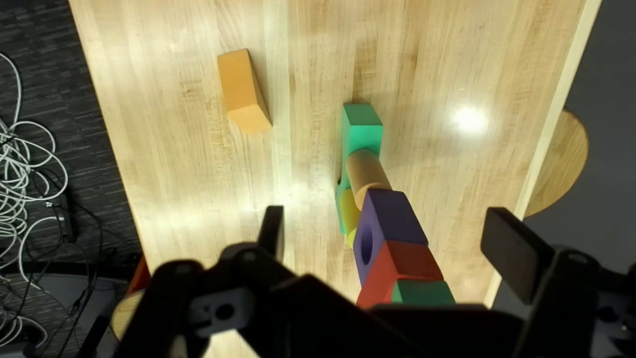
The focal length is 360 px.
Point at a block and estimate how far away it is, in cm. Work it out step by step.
Position in the image: (246, 107)
Opposite edges: (228, 53), (254, 132)
Span in the image = √((254 - 228)² + (132 - 53)²) = 83 px
True span ≈ 9.9 cm
Depth = focal length · true span / span in the image = 360 · 9.9 / 83 = 42.9 cm
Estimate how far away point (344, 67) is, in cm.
45.1
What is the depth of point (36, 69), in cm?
134.6
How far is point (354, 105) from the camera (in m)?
0.47
